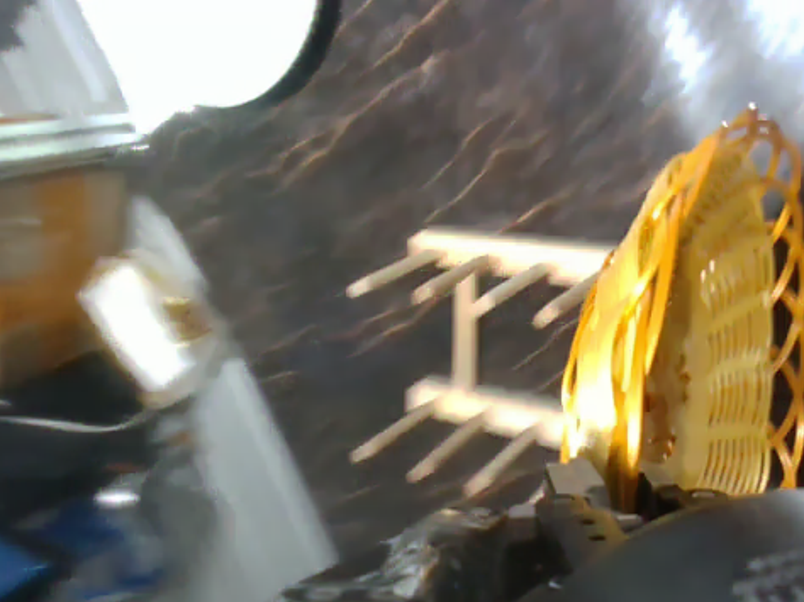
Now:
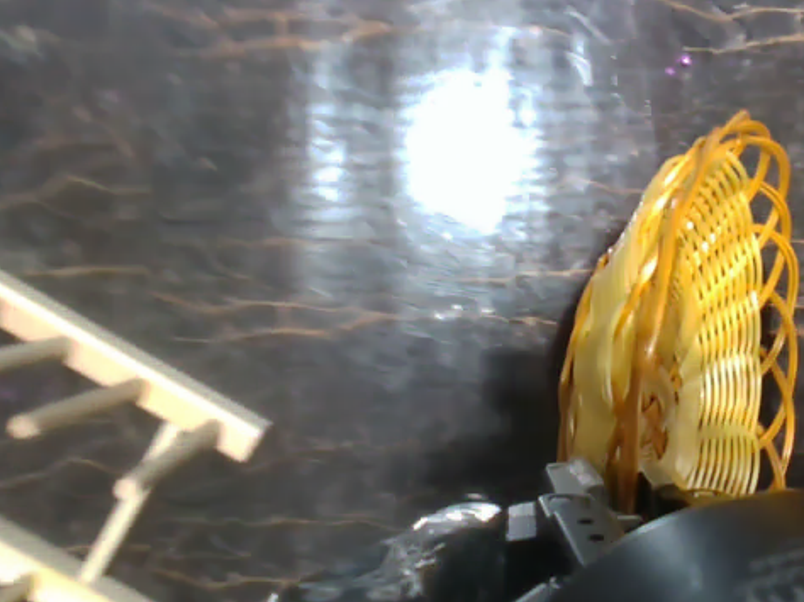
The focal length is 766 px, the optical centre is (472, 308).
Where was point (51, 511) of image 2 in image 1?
[380, 487]
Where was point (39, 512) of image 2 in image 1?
[372, 490]
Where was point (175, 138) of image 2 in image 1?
[417, 187]
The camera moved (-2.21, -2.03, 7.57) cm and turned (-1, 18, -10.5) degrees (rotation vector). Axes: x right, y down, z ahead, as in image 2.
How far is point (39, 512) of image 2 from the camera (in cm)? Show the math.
In image 1: (372, 490)
Lens distortion: small
Without the rotation = (372, 490) rotated by (1, -18, 10.5) degrees = (75, 447)
Shift in y = 447 - 512 = -65 px
Pixels from centre = 447 - 308 = 139 px
Depth = (focal length * move down - pixels from centre * move ahead) / shift = (766 * (-2.03) - 139 * 7.57) / (-65) = (-1554.98 - 1052.23) / (-65) = -2607.21 / (-65) = 40.1 cm
